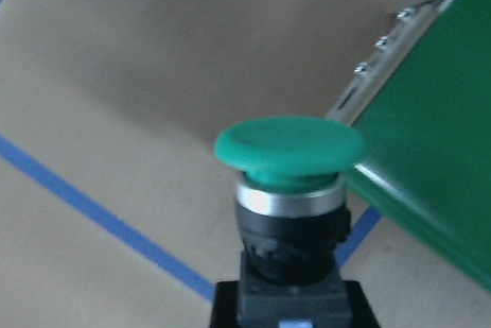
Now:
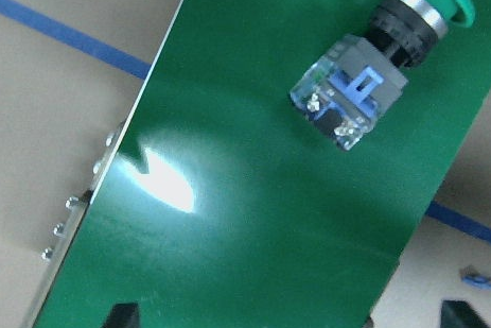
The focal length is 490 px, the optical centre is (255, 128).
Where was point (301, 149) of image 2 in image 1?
out of view
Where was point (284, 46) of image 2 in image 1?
out of view
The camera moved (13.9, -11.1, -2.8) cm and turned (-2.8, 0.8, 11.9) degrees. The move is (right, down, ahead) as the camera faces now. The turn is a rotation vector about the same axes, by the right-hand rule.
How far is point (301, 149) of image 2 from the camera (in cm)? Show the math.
Match in image 1: out of view, so can't triangulate
Estimated depth ≈ 23.2 cm
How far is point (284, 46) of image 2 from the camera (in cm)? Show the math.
Match in image 1: out of view, so can't triangulate
Estimated depth ≈ 22.3 cm
